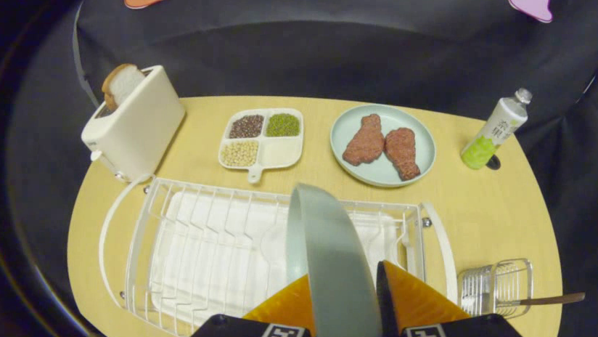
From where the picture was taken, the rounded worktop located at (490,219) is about 330 mm away.
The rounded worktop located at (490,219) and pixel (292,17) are 670 mm apart.
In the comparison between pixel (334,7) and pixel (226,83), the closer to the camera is pixel (334,7).
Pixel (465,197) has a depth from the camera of 366 mm.
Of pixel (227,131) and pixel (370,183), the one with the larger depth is pixel (227,131).
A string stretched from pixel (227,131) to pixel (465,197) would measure 522 mm.
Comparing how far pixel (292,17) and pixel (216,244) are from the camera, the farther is pixel (292,17).
